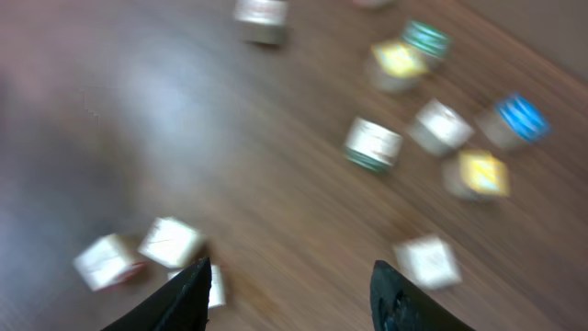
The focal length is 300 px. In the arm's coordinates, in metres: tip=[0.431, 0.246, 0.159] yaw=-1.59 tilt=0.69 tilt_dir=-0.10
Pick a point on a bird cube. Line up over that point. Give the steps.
Bird cube: pixel (172, 243)
Spot straight below the gripper: (278, 255)
Gap right in the picture ≈ -0.081 m
Gap up in the picture ≈ 0.008 m
Picture right, in the arm's axes = (cos(yaw), sin(yaw)) = (cos(-1.59), sin(-1.59)) = (-0.019, -1.000)
Picture up, in the arm's axes = (-sin(yaw), cos(yaw)) = (1.000, -0.019)
Move = gap right × picture right + gap up × picture up = -0.081 × (-0.019, -1.000) + 0.008 × (1.000, -0.019) = (0.010, 0.081) m
New position = tip + move = (0.431, 0.246) + (0.010, 0.081) = (0.441, 0.327) m
Length of the move = √(0.010² + 0.081²) = 0.082 m
Already lined up (within 0.02 m)? 0.082 ≥ 0.02, so no
